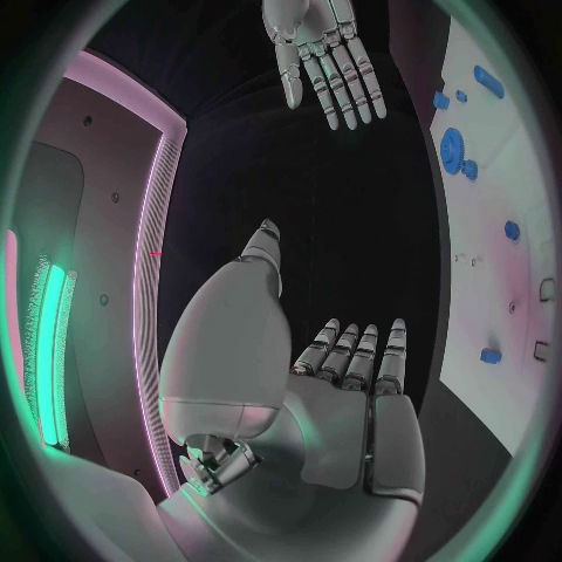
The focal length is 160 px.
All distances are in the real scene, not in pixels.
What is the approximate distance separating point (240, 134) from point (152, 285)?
3.624ft

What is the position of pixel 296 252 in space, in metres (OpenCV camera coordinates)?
(0.049, -0.088, 0.606)

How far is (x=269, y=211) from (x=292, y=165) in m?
0.20

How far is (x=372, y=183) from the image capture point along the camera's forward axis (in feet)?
1.65

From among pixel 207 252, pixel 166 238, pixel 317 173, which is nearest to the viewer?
pixel 317 173

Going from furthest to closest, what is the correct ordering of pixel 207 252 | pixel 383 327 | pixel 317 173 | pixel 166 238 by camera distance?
1. pixel 166 238
2. pixel 207 252
3. pixel 317 173
4. pixel 383 327

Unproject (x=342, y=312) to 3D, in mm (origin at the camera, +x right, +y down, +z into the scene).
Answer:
(201, 86, 526)

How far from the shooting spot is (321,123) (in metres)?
0.59

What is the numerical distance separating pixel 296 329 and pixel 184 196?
1.06 meters

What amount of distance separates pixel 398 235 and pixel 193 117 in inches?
67.97

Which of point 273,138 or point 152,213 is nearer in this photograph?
point 273,138

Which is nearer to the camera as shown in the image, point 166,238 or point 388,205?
point 388,205

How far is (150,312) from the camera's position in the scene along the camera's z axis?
1014 mm

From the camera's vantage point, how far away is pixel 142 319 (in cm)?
96.8

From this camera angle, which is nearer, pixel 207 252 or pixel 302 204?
pixel 302 204

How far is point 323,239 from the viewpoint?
1.862 feet

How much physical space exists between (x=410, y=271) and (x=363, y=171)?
34.3 centimetres

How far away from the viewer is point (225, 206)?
0.77 metres

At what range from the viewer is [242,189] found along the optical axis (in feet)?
2.41

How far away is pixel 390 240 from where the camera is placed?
47.2 centimetres

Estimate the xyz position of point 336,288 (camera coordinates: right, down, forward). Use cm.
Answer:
(18.3, 2.1, 53.9)

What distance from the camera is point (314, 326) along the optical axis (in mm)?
562

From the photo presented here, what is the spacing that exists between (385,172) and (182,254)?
114.8cm
